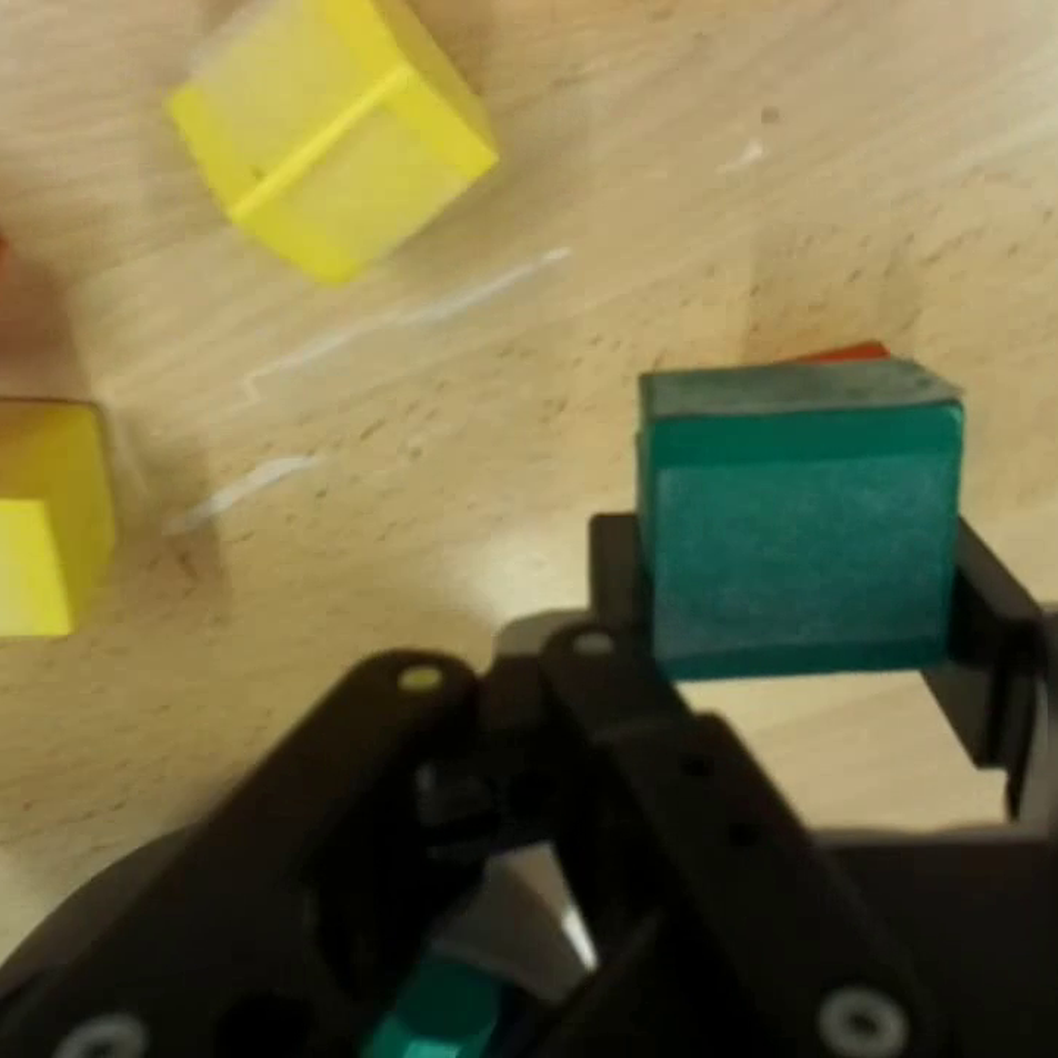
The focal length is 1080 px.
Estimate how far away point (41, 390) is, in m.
0.241
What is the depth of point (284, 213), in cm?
18.3
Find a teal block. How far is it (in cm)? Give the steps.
Pixel: (804, 535)
Edges: (640, 526), (958, 511)
Apparent span = sqrt((958 - 640)^2 + (526 - 511)^2) = 318 px
Real span ≈ 4.4 cm
Depth = focal length * real span / apparent span = 1080 * 4.4 / 318 = 14.9 cm
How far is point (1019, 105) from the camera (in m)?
0.221
